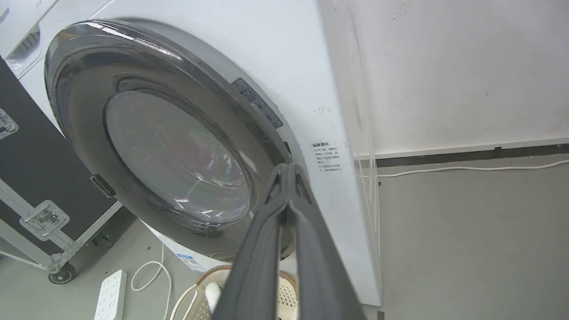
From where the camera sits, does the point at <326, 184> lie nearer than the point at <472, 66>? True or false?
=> True.
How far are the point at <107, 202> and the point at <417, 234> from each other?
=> About 1338 millimeters.
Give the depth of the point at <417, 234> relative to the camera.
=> About 636 millimeters.
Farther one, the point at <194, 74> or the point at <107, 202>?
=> The point at <107, 202>.
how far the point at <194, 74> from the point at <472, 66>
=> About 760 millimeters.
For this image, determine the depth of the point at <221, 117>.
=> About 237 millimeters.
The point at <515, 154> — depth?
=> About 699 millimeters.
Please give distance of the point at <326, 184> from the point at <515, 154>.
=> About 819 millimeters.
